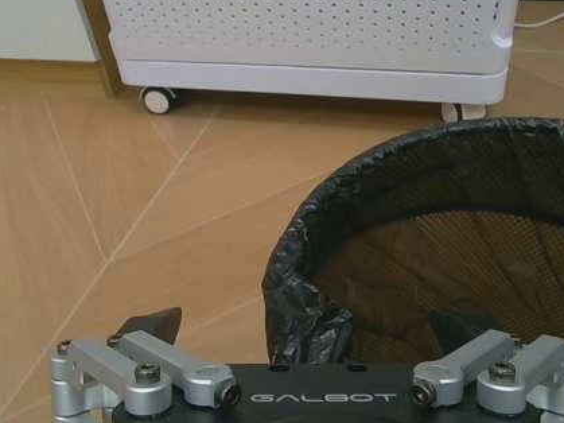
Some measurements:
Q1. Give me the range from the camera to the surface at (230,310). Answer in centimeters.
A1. 54.1

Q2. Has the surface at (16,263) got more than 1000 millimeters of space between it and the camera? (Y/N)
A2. N

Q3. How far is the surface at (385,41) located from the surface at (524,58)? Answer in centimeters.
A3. 35.6

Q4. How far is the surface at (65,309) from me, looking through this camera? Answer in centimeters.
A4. 56.1

